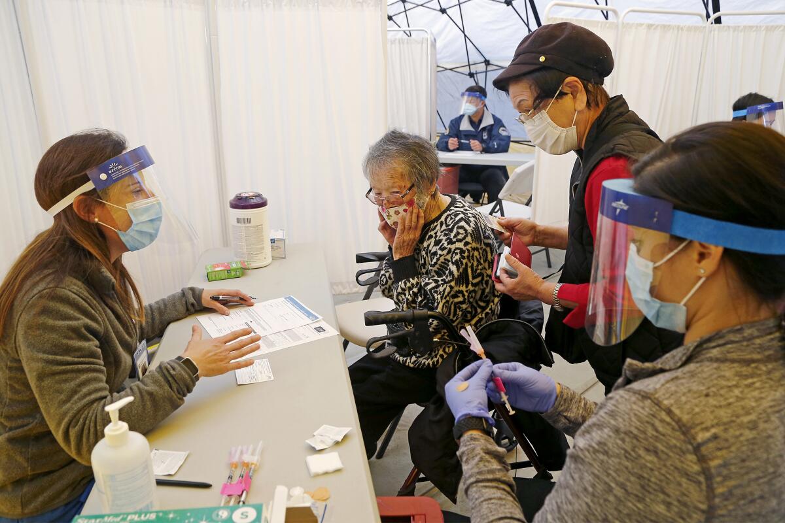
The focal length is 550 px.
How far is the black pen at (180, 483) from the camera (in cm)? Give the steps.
Opposite edges: (155, 481), (212, 485)
Real span parallel to the image plane ~ 11.3 cm
Span in the image = sqrt((212 - 155)**2 + (485 - 481)**2) = 57 px
Distance = focal length * real span / span in the image = 550 * 11.3 / 57 = 109.0 cm
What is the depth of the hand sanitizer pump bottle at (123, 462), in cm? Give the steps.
Opposite edges: (116, 401), (134, 512)
Real span parallel to the image plane ~ 17.8 cm
Span in the image = sqrt((134 - 116)**2 + (512 - 401)**2) = 112 px
Distance = focal length * real span / span in the image = 550 * 17.8 / 112 = 87.4 cm
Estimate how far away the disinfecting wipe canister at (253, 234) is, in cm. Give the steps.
Opposite edges: (247, 191), (253, 269)
Real span parallel to the image plane ~ 33.2 cm
Span in the image = sqrt((253 - 247)**2 + (269 - 191)**2) = 78 px
Distance = focal length * real span / span in the image = 550 * 33.2 / 78 = 234.1 cm
